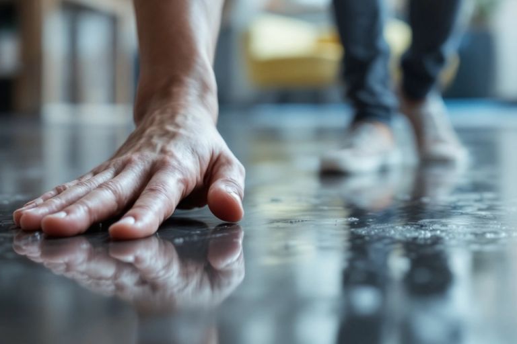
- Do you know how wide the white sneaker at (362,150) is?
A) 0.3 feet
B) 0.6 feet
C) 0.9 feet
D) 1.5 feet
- A) 0.3 feet
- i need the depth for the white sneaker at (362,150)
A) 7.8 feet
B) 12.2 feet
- A) 7.8 feet
